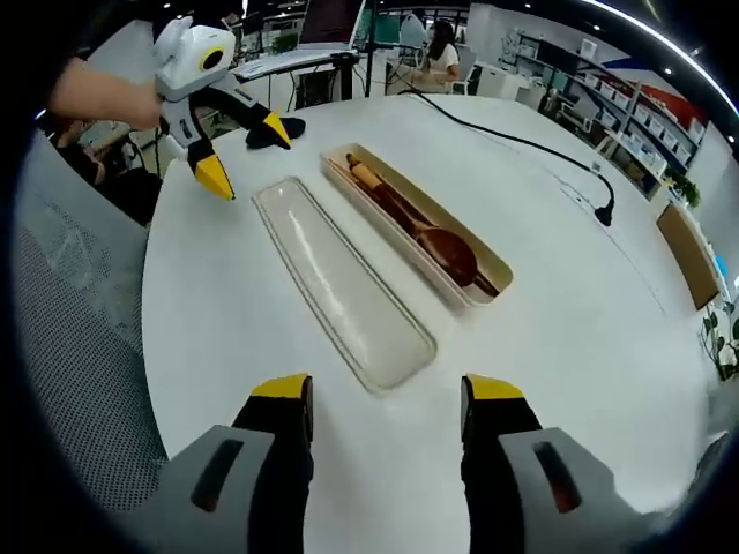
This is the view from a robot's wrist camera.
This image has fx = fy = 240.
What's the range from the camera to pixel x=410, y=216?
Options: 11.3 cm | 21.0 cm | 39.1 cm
21.0 cm

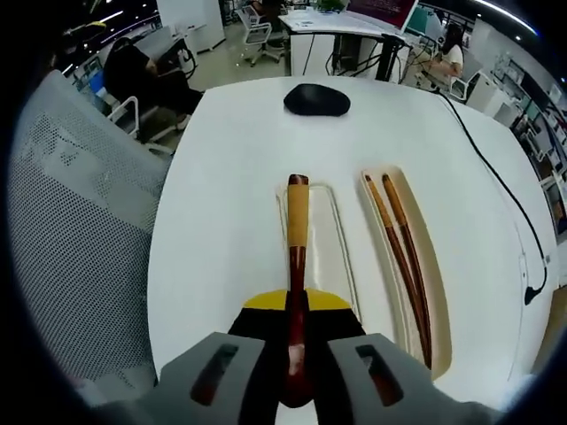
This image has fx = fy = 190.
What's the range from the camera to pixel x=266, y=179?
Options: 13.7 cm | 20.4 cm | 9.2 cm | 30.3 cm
20.4 cm

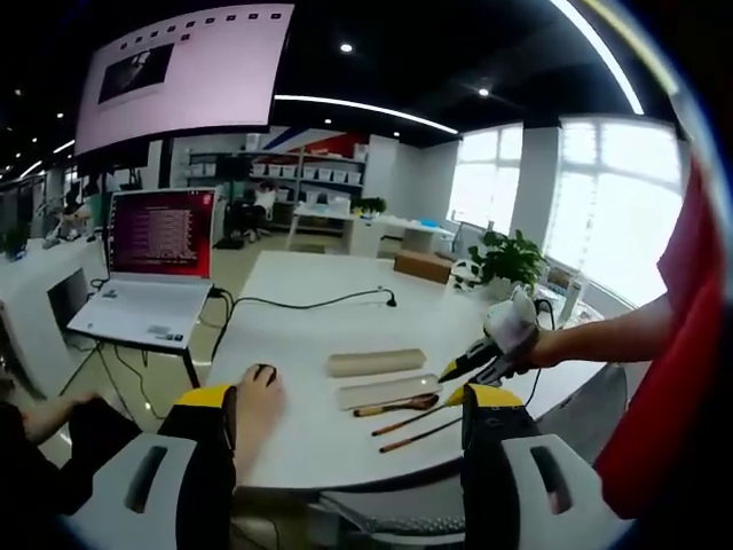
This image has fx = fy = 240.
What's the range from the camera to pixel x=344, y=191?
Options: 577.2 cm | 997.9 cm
577.2 cm

